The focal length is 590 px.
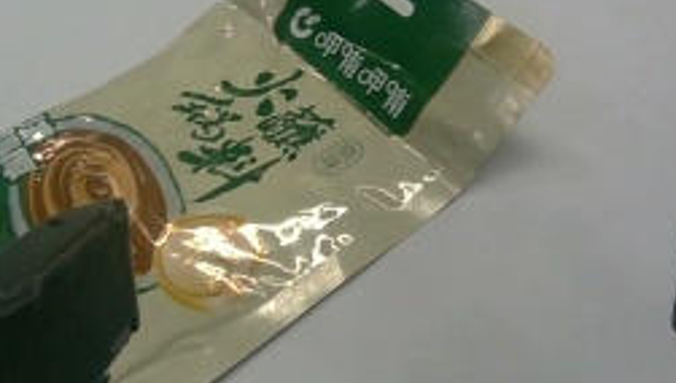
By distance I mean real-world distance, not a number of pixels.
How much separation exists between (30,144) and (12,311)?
0.450 ft

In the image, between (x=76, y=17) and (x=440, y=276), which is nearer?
(x=440, y=276)

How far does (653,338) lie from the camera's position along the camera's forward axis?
0.151 metres

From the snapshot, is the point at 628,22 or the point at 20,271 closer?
the point at 20,271

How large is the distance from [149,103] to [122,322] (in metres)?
0.122

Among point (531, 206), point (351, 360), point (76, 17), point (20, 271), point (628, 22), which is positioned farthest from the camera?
point (76, 17)

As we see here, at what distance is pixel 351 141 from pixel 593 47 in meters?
0.100

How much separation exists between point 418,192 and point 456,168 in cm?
1.4

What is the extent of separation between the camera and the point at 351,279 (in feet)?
0.551

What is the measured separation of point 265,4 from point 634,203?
0.486ft

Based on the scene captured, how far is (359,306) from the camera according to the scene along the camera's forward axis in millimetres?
163

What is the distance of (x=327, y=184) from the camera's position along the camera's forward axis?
18.2cm

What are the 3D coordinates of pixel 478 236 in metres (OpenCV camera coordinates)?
(0.042, 0.013, 0.173)

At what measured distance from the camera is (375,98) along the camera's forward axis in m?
0.196

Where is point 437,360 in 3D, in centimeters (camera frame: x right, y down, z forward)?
(2.6, 4.4, 15.3)

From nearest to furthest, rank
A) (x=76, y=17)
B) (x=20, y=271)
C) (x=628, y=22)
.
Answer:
(x=20, y=271) → (x=628, y=22) → (x=76, y=17)

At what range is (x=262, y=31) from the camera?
0.224 meters

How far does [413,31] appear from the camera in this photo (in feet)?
0.623

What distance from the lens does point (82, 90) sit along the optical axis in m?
0.228

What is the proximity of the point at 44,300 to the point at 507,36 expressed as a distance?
0.482ft

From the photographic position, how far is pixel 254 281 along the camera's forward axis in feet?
0.542

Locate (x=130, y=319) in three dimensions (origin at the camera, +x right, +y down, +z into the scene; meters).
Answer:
(-0.032, 0.020, 0.090)
